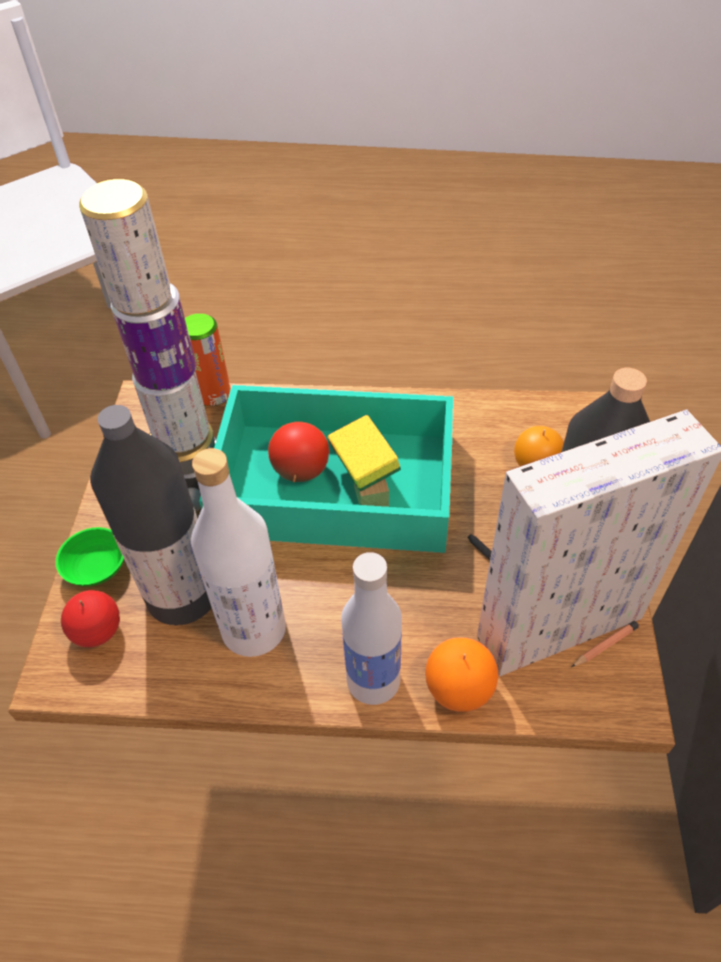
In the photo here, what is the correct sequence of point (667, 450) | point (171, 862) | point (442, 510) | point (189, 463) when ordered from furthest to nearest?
point (171, 862) > point (189, 463) > point (442, 510) > point (667, 450)

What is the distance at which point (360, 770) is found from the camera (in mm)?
1562

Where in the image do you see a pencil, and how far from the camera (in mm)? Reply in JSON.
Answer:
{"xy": [606, 643], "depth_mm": 912}

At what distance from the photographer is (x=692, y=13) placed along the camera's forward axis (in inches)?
99.69

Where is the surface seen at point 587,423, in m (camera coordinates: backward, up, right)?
(-0.788, 0.056, 0.222)

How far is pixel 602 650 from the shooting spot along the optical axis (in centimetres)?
90.9

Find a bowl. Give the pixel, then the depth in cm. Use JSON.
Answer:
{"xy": [89, 557], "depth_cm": 101.0}

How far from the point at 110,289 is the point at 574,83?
2438mm

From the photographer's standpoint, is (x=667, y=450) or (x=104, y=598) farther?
(x=104, y=598)

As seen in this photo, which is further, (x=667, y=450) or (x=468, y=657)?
(x=468, y=657)

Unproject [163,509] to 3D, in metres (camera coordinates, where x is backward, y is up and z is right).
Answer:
(-0.792, -0.028, -0.193)

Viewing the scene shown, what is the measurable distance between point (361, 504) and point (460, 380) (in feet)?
4.173

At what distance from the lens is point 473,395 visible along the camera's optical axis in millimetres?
1175

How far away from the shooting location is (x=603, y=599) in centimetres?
85.1

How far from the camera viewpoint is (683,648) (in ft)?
4.877

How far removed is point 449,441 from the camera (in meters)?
1.022

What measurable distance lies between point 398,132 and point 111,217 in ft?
8.075

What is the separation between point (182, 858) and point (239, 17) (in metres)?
2.587

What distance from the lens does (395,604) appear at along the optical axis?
786 millimetres
